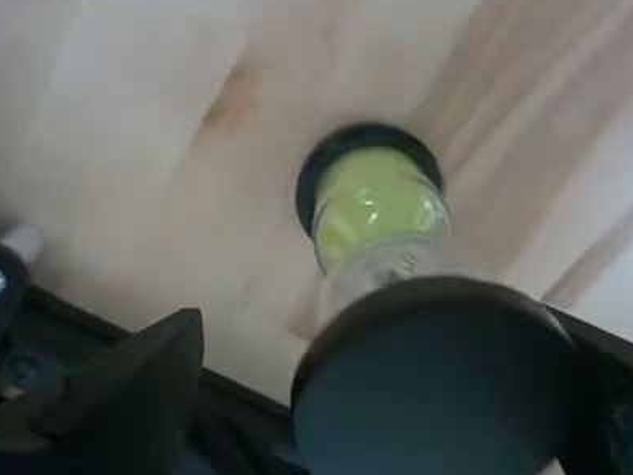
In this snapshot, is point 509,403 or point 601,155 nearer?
point 509,403

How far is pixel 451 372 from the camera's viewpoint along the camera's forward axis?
0.255 feet

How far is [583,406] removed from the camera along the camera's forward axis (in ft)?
0.270

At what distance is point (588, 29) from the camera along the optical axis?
0.499ft

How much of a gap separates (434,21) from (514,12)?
0.023 metres

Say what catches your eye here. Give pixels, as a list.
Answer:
- clear core (382,227)

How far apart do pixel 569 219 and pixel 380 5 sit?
0.324 ft

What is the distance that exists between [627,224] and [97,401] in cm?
18.4

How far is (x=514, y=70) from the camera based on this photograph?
15.7 centimetres

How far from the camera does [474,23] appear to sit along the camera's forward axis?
15.0cm

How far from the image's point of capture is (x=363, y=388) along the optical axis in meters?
0.078

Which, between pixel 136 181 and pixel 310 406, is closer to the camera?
pixel 310 406

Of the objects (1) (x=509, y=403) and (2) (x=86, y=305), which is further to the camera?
(2) (x=86, y=305)

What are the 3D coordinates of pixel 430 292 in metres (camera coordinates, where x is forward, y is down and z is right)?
(0.076, 0.008, 0.017)

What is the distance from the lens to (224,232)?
17.7 centimetres

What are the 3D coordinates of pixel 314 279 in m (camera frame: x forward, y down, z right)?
(0.188, 0.015, -0.001)

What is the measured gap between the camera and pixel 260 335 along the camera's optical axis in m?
0.199

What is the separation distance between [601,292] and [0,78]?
21.7 centimetres
